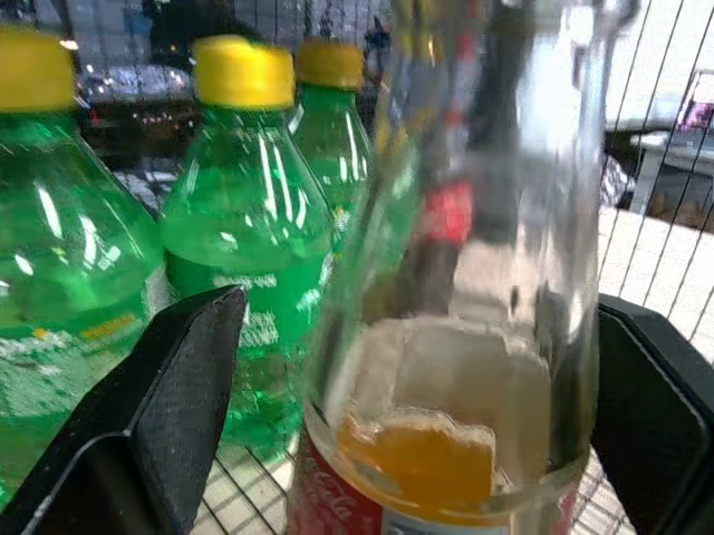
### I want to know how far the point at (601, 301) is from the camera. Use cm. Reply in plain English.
From where the picture was taken, the point at (601, 301) is about 8.0 centimetres away.

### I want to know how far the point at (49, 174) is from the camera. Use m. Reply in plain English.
The range from the camera to the point at (49, 174) is 0.118 metres.

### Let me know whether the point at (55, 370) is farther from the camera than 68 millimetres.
Yep

